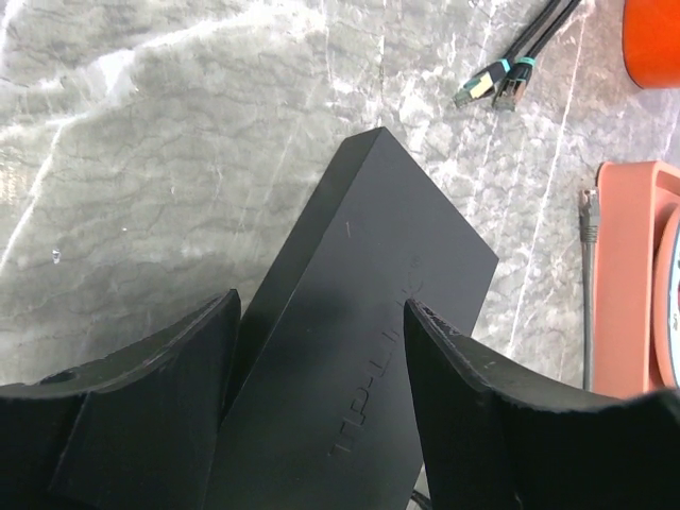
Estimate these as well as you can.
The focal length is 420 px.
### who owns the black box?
I can't tell who owns it from a photo.

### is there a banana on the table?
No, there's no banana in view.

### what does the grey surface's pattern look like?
It has a marble-like look with pale streaks and fine wavy dark lines.

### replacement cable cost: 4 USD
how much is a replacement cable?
A replacement cable costs 4 USD.

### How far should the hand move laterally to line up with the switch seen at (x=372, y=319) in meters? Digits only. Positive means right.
+0.019

